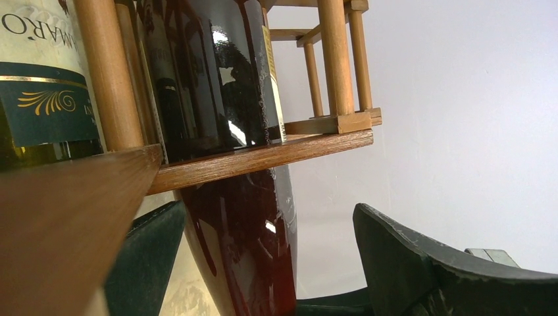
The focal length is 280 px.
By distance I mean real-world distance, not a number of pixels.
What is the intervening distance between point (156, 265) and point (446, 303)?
10.1 centimetres

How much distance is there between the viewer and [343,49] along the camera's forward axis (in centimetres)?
14.7

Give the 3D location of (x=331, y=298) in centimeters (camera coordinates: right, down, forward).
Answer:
(3.8, 10.7, 21.7)

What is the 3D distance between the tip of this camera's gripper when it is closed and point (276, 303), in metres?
0.07

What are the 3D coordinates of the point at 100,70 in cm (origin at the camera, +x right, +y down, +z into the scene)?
(-6.6, -3.2, 10.1)

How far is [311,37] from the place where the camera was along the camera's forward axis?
0.30m

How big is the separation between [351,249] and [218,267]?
0.31m

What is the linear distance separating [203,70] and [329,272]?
0.40 metres

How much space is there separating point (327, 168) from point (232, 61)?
0.34 meters

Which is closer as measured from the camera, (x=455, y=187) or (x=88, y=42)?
(x=88, y=42)

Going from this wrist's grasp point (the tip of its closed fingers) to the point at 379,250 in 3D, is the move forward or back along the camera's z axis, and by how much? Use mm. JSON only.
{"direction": "back", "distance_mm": 41}

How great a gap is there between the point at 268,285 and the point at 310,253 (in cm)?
29.8

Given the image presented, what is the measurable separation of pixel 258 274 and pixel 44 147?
0.12m

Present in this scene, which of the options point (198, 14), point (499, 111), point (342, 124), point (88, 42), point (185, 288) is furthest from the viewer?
point (499, 111)

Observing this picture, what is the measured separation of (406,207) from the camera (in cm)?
40.4

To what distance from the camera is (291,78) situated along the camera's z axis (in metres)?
0.48

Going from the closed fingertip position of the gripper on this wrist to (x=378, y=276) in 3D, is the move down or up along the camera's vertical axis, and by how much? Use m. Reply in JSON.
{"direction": "down", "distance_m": 0.021}

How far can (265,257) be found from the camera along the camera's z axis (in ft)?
0.53

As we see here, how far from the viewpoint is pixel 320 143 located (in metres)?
0.14

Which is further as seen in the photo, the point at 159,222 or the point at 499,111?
the point at 499,111

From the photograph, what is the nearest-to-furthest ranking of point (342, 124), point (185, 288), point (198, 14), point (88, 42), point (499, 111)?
1. point (88, 42)
2. point (198, 14)
3. point (342, 124)
4. point (185, 288)
5. point (499, 111)

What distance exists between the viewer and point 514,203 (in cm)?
36.1

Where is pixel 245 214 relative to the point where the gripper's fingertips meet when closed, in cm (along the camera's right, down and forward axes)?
(-1.3, 0.5, 0.2)

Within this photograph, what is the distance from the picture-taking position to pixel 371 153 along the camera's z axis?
424mm

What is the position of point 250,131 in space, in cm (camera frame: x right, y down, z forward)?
(-1.5, -1.3, 13.2)

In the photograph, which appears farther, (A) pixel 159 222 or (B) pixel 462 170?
(B) pixel 462 170

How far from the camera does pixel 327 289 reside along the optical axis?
0.44 meters
